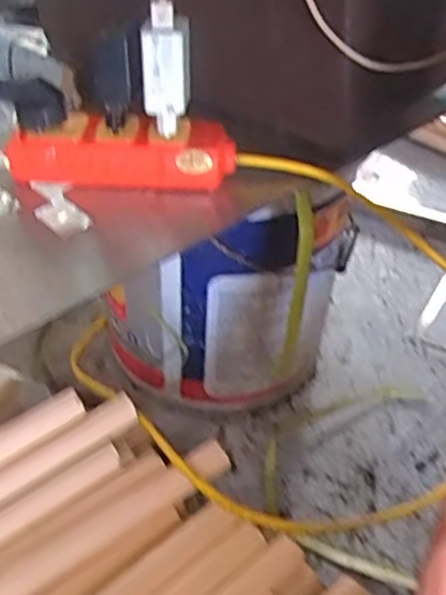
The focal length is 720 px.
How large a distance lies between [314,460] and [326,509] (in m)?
0.05

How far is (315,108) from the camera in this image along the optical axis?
52.8 centimetres

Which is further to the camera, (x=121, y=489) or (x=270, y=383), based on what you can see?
(x=270, y=383)

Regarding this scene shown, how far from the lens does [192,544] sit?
1.942 ft

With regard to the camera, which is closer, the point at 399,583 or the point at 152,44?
the point at 152,44

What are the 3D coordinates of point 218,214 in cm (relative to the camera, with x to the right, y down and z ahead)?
(-0.3, -5.6, 48.7)

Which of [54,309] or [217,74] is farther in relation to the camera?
[217,74]

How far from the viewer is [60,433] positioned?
639 millimetres

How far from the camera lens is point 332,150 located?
21.37 inches

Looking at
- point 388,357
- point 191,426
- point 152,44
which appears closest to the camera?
point 152,44

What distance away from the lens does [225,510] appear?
1.994 feet

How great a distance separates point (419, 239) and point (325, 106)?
23.95 inches

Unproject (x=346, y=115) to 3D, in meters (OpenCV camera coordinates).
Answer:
(0.091, -0.134, 0.524)

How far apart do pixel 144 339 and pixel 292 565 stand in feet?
0.92

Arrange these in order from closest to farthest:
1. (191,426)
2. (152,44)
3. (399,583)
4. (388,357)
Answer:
(152,44) → (399,583) → (191,426) → (388,357)

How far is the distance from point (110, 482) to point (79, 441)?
0.04m

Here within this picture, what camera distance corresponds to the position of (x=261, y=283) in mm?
698

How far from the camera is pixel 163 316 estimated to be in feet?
2.41

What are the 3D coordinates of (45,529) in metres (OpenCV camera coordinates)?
(-0.144, 0.186, 0.599)

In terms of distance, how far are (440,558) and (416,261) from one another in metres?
0.69

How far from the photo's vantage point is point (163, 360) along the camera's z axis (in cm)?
76.4

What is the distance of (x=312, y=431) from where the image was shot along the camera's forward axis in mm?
798

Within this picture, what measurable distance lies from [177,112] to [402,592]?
461 millimetres
